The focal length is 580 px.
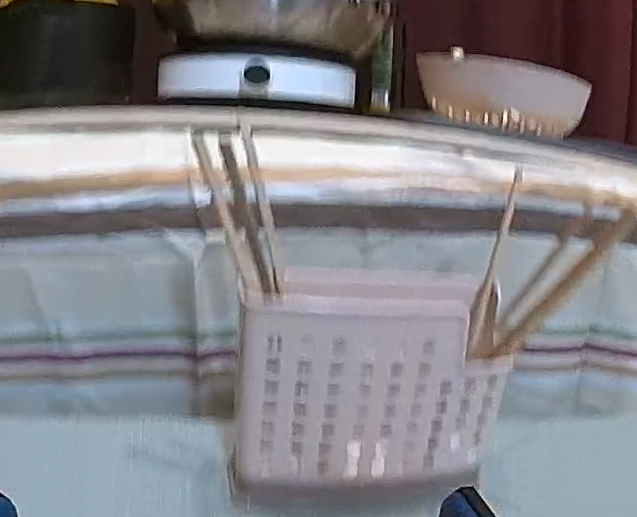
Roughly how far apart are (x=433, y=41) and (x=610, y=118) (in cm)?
35.9

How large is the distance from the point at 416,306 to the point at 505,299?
282mm

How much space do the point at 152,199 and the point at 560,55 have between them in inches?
37.20

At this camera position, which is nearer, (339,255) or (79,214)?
(79,214)

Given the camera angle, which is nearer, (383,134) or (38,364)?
(38,364)

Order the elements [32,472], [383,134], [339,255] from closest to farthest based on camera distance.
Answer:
[32,472]
[339,255]
[383,134]

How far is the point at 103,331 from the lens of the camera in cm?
52.8

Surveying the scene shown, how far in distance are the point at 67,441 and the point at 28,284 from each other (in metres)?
0.182

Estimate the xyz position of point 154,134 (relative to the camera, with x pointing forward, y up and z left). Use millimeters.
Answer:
(554, 126, 158)

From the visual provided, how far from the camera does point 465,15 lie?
1048 mm

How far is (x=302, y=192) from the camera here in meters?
0.530

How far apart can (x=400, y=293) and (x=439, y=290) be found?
0.030 meters

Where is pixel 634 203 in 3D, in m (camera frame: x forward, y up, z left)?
(0.594, 0.073, -0.361)

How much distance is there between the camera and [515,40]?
1068 millimetres

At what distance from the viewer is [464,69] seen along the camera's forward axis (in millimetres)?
644

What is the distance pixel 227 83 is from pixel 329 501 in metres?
0.447

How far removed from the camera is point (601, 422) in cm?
51.4

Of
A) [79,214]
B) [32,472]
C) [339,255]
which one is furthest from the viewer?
[339,255]

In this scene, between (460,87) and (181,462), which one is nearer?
(181,462)

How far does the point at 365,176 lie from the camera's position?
54.4 centimetres

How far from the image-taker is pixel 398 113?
70.5cm

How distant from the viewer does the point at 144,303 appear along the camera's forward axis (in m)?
0.527

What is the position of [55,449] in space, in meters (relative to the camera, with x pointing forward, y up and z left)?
(0.385, -0.140, 0.195)
